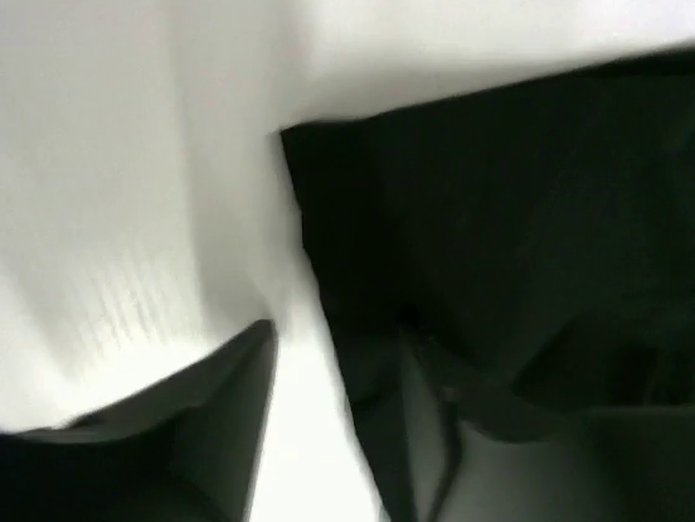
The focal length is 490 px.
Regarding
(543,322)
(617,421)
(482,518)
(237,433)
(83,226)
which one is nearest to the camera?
(617,421)

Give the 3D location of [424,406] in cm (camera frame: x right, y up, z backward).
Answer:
(1.6, -3.1, -10.3)

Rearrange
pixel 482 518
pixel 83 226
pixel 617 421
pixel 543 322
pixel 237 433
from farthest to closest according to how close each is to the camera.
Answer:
pixel 543 322 → pixel 83 226 → pixel 237 433 → pixel 482 518 → pixel 617 421

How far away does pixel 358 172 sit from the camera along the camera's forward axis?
0.422 ft

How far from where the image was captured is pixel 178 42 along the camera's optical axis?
0.376ft

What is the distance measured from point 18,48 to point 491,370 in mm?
156

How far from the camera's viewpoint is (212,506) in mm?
87

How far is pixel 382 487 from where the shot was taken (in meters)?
0.19

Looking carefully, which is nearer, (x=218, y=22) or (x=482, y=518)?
(x=482, y=518)

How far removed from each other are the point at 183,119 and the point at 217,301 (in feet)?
0.17

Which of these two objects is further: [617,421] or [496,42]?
[496,42]

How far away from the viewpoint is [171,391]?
89 millimetres

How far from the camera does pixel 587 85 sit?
5.25 inches

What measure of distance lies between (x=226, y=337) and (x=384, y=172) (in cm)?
6.8

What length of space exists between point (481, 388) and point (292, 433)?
10.0cm

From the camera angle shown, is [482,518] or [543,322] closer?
[482,518]

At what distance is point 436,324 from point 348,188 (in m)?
0.05

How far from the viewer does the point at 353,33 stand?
0.12m

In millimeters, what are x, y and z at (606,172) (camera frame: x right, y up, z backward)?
(77, 26, -143)

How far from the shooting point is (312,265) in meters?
0.14

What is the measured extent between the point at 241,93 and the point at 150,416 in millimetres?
79

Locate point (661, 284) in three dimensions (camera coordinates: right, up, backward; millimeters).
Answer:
(107, -8, -164)

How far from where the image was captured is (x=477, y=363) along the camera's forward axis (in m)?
0.16
